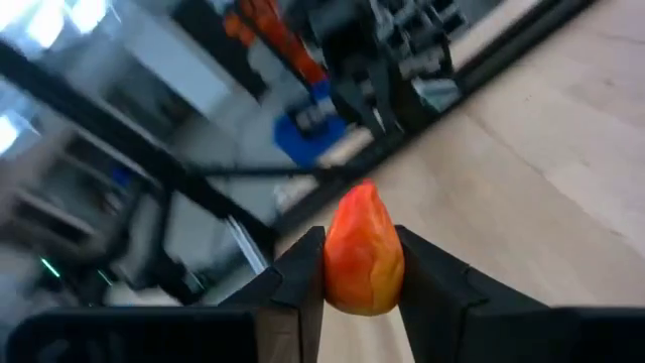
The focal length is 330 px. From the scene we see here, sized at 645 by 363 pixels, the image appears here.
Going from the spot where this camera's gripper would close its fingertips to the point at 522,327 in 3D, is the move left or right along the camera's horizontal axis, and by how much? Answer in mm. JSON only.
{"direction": "right", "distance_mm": 16}

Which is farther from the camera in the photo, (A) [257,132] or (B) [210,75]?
(B) [210,75]

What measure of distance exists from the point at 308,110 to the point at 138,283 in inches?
21.07

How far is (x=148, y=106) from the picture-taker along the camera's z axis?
4.456m

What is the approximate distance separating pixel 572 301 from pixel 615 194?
11.3 centimetres

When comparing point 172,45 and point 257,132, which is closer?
point 257,132

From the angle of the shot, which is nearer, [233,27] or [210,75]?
[233,27]

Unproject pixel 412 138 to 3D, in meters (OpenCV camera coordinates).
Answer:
(0.150, -0.074, 0.555)

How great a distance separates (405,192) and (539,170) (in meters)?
0.179

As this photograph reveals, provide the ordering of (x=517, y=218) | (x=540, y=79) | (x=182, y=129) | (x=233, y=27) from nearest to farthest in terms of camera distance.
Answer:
(x=517, y=218), (x=540, y=79), (x=233, y=27), (x=182, y=129)

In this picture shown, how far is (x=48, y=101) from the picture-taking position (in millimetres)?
450

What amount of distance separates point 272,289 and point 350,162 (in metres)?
0.540

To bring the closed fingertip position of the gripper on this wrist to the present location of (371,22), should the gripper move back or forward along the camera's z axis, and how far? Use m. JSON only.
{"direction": "forward", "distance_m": 0.220}

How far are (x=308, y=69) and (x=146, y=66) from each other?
113.15 inches

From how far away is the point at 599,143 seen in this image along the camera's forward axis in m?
0.342

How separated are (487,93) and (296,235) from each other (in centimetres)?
40.7

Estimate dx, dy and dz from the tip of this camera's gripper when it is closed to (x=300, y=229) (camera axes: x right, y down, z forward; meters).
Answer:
(-0.056, 0.072, 0.521)

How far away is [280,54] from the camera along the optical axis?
2.373 meters

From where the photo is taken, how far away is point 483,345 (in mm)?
53

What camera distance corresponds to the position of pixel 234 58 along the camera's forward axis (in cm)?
355.5

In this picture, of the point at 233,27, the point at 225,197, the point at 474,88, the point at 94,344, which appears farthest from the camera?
the point at 233,27

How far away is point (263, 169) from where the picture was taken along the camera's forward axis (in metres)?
0.558

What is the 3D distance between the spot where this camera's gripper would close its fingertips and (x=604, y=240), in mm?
302

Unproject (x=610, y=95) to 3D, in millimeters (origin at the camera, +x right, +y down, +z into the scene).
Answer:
(324, -99, 366)

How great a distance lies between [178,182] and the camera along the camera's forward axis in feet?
1.762

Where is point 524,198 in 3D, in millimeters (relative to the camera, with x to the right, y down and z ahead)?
(225, 18, 364)

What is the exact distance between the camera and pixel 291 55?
2.373 metres
